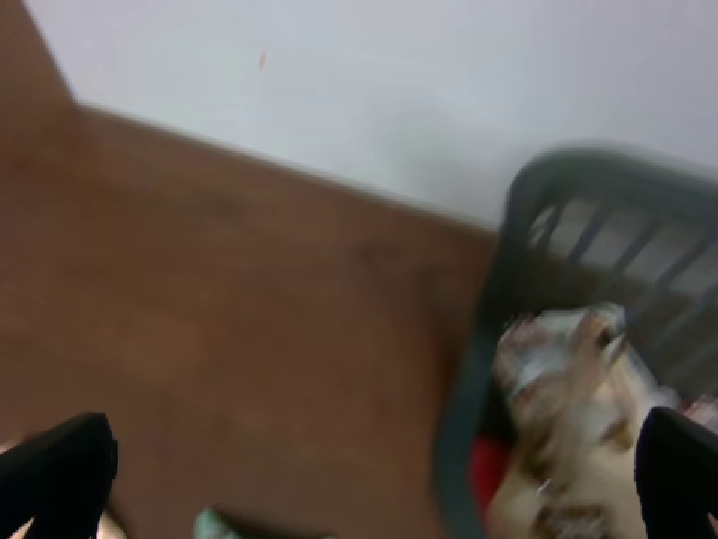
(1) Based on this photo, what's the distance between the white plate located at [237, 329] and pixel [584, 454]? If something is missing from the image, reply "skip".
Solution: skip
